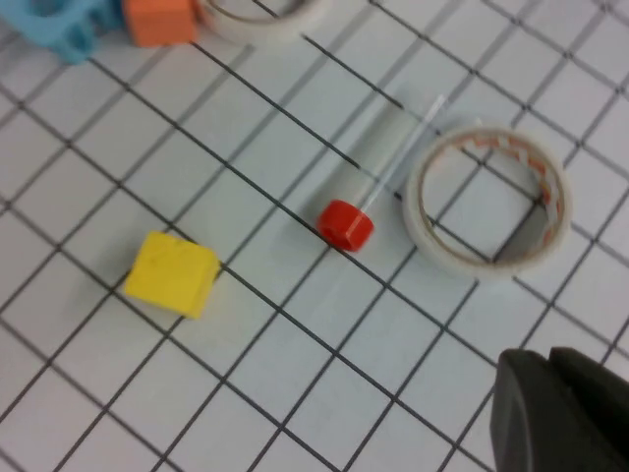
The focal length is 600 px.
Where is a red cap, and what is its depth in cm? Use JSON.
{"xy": [344, 225], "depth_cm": 32.5}
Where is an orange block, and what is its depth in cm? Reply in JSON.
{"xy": [155, 22], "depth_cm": 35.7}
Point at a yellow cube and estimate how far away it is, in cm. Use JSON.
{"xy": [173, 272], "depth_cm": 30.6}
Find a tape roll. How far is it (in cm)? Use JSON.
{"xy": [514, 145], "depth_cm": 35.7}
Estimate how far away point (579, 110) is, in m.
0.38
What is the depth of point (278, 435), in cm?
31.8
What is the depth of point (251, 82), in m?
0.38
